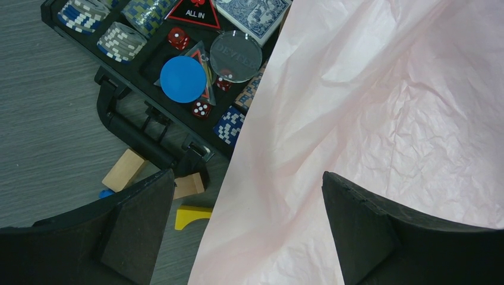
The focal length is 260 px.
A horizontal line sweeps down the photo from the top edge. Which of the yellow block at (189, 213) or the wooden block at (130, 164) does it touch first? the wooden block
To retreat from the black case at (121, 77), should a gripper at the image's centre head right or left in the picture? right
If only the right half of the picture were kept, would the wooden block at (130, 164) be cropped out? yes
